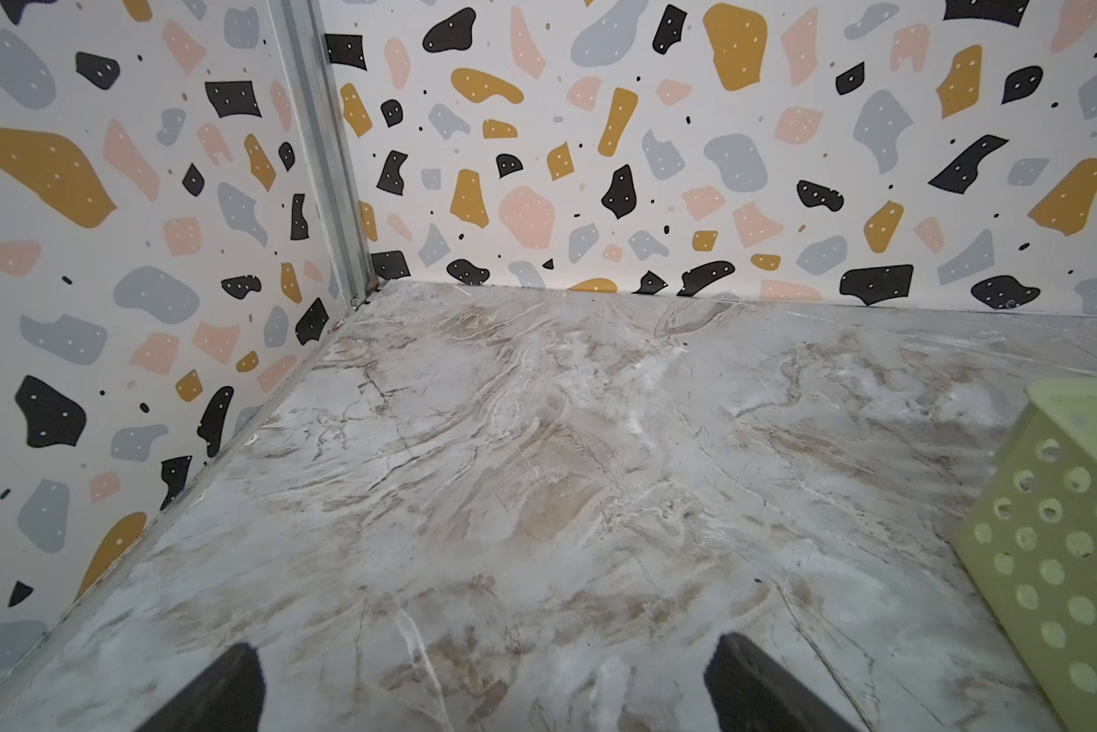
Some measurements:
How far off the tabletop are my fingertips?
108 millimeters.
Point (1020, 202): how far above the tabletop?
71 millimeters.
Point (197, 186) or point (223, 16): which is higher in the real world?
Point (223, 16).
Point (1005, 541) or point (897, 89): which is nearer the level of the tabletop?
Point (1005, 541).
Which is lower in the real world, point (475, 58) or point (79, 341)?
Point (79, 341).
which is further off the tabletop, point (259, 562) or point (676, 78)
Point (676, 78).
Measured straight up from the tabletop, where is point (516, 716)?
0 millimeters.
